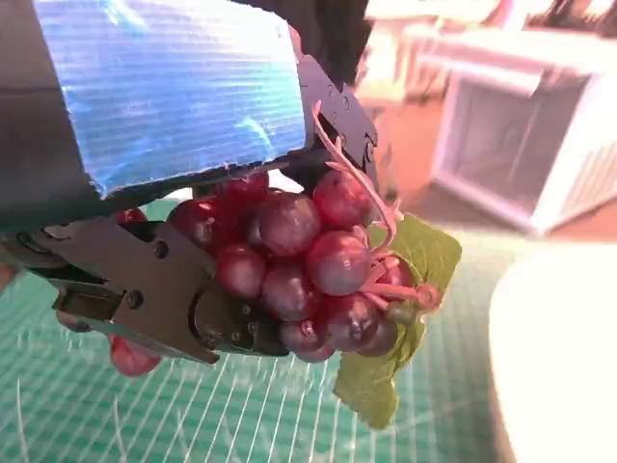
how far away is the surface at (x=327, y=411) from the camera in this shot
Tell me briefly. Somewhere near 198 mm.
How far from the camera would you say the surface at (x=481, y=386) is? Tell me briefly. 215 mm from the camera.
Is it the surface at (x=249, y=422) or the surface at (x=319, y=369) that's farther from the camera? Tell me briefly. I think the surface at (x=319, y=369).
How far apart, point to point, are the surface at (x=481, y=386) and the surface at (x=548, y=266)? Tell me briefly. The distance is about 80 mm.
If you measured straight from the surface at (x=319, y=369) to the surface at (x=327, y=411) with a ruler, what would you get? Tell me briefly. Roughly 26 mm.
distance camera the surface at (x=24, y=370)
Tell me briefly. 213 mm from the camera.
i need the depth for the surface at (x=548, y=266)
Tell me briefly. Maybe 219 mm.
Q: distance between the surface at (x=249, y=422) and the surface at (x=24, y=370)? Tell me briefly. Roughly 134 mm.
